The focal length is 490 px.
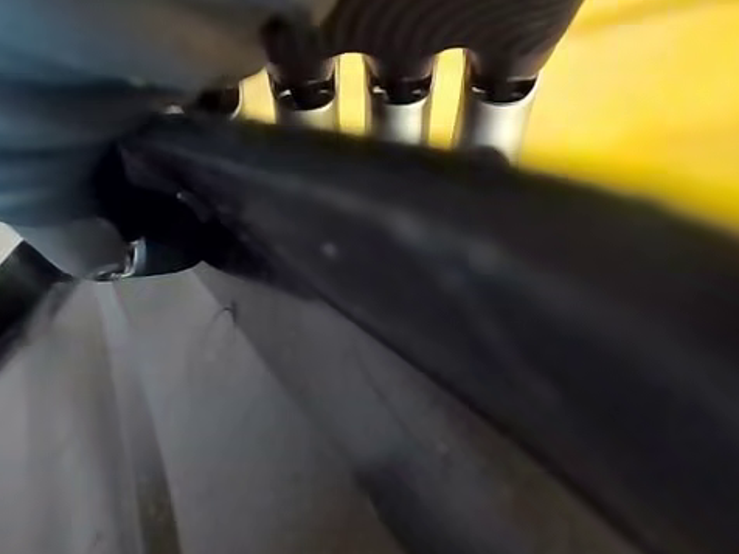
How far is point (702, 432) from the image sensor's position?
0.078 meters

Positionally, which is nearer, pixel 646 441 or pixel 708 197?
pixel 646 441

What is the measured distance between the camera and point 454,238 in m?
0.082

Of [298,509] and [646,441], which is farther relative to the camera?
[298,509]

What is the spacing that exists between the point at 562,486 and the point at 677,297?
0.116 ft

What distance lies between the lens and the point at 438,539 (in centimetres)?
8.5

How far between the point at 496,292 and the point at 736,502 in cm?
4.7

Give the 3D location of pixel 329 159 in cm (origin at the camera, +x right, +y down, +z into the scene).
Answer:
(-0.7, -2.1, 8.5)

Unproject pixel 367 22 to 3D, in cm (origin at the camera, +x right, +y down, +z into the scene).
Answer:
(0.0, -4.3, 8.3)

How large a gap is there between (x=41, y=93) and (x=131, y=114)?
13 millimetres

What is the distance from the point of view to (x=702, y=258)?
0.263ft

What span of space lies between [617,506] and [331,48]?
0.097 metres

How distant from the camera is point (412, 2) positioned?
0.264ft

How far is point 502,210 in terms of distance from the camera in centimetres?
8.3

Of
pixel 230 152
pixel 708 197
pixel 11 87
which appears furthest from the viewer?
pixel 708 197

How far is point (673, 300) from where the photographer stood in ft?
0.262

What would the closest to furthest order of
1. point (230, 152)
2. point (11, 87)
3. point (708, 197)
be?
1. point (11, 87)
2. point (230, 152)
3. point (708, 197)

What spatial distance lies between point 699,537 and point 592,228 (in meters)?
0.053

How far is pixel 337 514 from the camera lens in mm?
104

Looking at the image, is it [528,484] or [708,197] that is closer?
[528,484]

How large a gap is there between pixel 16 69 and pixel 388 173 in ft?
0.182

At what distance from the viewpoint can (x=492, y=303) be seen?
0.298ft

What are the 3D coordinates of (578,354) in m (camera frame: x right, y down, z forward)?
(0.036, 0.014, 0.088)
